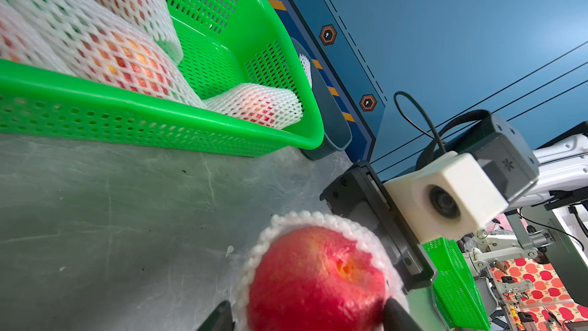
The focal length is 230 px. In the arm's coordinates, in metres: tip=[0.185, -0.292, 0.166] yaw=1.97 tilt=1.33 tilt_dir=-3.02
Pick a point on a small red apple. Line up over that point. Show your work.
Small red apple: pixel (315, 299)
Going straight down, the gripper lands at: (310, 311)
Offset right in the picture ≈ -0.014 m, ignoring height (the point only appears right of the landing spot because of the viewpoint)
Offset up in the picture ≈ -0.002 m
Picture right, in the arm's axes = (cos(yaw), sin(yaw)) = (cos(1.97), sin(1.97)) = (-0.389, 0.921)
Picture up, in the arm's axes = (-sin(yaw), cos(yaw)) = (-0.921, -0.389)
Move = offset right × picture right + offset up × picture up = -0.014 × (-0.389, 0.921) + (-0.002) × (-0.921, -0.389) = (0.007, -0.012) m
New position = tip + move = (0.185, -0.292) + (0.007, -0.012) = (0.192, -0.304) m
Length of the move = √(0.007² + (-0.012)²) = 0.014 m
Lined up already (within 0.02 m)? 0.014 < 0.02, so yes
